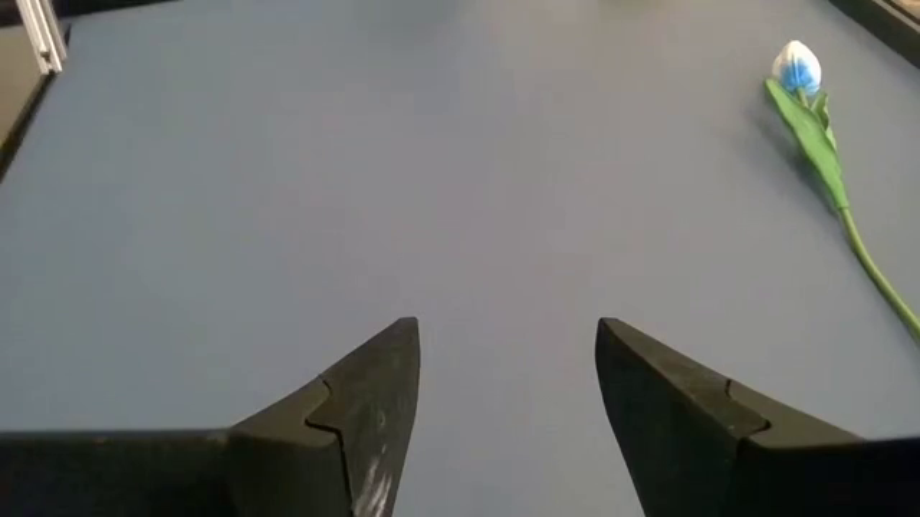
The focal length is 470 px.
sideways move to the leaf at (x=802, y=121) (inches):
right: 8.5
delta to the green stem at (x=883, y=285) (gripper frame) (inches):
right: 8.7, down: 1.9, forward: 5.5
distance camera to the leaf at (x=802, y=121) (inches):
12.3
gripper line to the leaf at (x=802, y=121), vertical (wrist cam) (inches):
up: 1.4
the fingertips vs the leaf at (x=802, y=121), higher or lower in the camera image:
lower
